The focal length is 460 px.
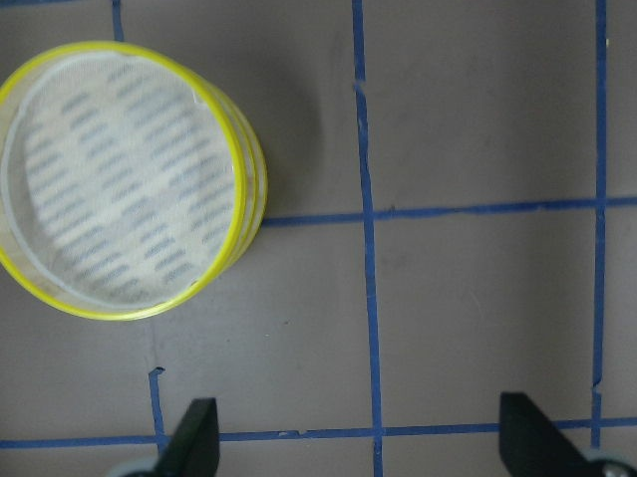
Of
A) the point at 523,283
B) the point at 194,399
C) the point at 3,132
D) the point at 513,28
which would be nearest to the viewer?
the point at 3,132

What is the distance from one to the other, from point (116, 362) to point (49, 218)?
0.193 metres

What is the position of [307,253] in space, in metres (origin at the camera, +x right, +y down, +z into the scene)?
(-0.012, 0.016, 0.492)

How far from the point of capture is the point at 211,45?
1.535 ft

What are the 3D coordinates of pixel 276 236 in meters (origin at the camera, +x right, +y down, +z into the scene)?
(-0.044, -0.002, 0.491)

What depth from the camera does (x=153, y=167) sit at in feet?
1.313

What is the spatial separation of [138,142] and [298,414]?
33.0 cm

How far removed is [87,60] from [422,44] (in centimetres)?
30.7

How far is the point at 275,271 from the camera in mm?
496

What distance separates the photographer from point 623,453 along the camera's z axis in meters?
0.504

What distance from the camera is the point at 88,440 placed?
53.5cm

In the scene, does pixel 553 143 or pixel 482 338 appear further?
pixel 482 338

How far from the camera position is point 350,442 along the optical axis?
51.8cm

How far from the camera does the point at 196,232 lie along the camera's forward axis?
0.406 meters

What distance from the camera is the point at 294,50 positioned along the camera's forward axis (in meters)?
0.465

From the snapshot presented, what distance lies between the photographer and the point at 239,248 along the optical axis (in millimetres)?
434

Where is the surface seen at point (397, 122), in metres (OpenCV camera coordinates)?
(0.080, -0.117, 0.469)

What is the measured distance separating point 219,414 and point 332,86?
0.378 m

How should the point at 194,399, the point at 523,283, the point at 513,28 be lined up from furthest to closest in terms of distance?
the point at 194,399 → the point at 523,283 → the point at 513,28

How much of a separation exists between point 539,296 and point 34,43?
587mm

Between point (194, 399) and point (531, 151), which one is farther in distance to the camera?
point (194, 399)

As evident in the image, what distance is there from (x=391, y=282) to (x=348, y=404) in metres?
0.146

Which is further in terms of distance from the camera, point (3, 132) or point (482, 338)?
point (482, 338)
